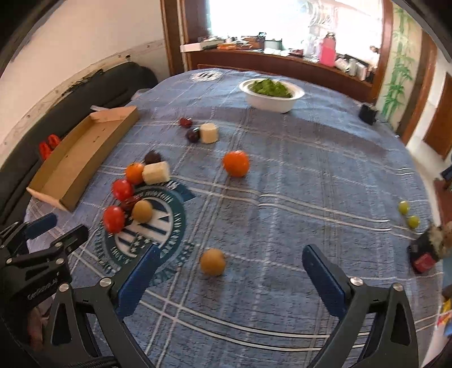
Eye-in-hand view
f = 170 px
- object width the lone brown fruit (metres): 0.025
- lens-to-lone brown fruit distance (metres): 0.154
